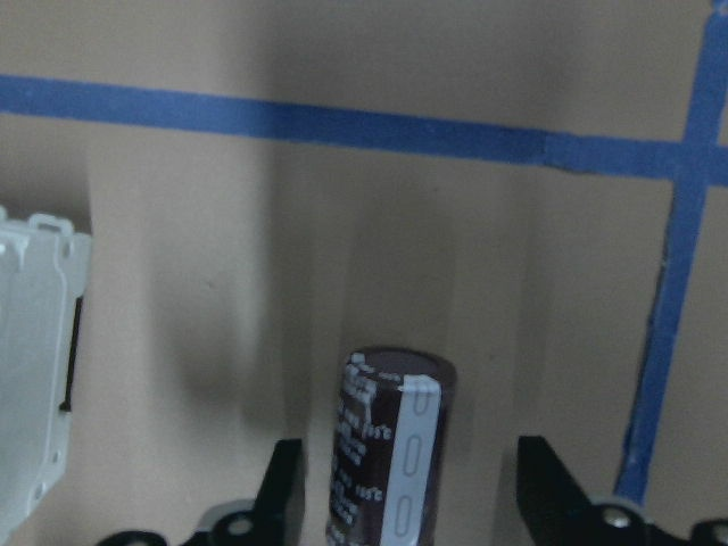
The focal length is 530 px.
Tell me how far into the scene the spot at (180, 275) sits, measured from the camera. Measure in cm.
around 14.9 cm
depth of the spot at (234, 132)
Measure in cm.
around 14.3 cm
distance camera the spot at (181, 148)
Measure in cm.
around 14.3 cm
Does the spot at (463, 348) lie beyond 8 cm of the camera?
yes
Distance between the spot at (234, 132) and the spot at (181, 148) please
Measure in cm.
around 1.5 cm
